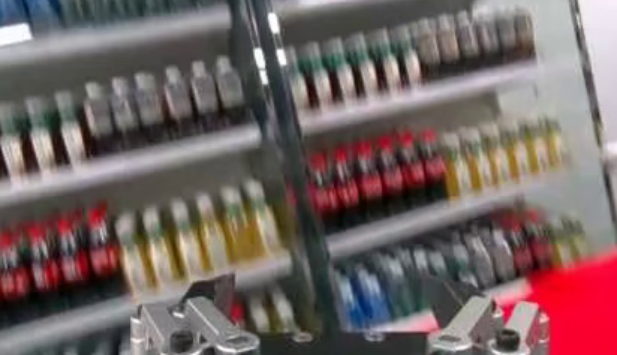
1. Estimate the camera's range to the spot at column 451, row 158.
1.207 metres
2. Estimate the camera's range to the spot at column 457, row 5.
1.447 metres
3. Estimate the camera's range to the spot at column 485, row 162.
1.210 metres
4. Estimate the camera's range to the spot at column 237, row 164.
1.313 metres
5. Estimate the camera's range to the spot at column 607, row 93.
2.322 metres
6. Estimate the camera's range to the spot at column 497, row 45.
1.329 metres
